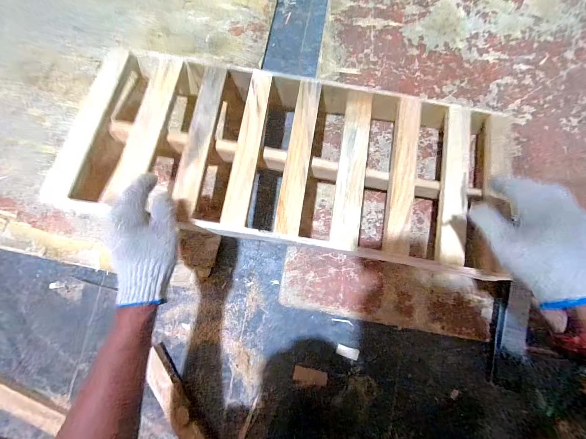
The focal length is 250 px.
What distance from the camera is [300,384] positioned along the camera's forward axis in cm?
47.0

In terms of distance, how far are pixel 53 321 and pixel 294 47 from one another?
77.3cm

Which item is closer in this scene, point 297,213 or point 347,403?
point 297,213

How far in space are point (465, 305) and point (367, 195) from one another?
26.7 centimetres

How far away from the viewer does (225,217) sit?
38.2 centimetres

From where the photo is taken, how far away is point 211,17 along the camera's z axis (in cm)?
58.0

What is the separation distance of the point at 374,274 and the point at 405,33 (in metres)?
0.529

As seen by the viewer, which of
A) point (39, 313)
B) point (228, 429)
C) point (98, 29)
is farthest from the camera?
point (98, 29)

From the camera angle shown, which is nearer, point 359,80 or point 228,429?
point 228,429

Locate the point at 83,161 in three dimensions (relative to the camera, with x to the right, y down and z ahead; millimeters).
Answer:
(-320, -89, 391)

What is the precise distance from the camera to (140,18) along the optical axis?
1.949ft

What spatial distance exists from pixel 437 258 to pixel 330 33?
1.708ft

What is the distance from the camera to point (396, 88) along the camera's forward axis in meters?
0.540

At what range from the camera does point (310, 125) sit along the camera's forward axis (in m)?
0.430

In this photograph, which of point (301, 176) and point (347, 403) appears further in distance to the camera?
point (347, 403)

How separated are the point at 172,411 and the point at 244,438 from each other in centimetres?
13.8

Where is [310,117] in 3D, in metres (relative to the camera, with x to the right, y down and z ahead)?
(0.029, -0.173, 0.434)

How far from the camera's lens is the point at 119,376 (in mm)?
272

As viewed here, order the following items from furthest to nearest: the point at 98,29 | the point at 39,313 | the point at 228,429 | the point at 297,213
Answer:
1. the point at 98,29
2. the point at 39,313
3. the point at 228,429
4. the point at 297,213

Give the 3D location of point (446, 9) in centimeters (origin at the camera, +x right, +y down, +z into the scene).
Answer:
(34.1, -46.5, 56.5)

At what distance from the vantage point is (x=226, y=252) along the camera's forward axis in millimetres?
505

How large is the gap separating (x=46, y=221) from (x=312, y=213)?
0.530m

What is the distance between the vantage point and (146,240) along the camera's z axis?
11.56 inches
